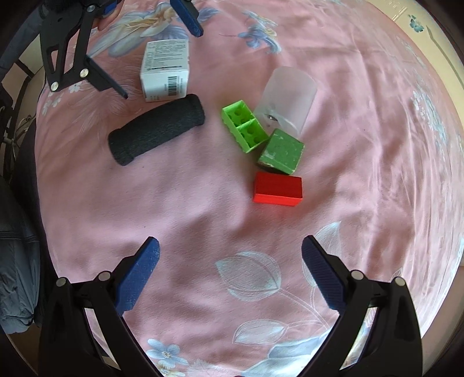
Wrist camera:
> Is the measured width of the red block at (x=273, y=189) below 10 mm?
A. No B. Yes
A. No
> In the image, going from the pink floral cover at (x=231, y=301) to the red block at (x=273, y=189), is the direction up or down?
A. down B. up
B. up
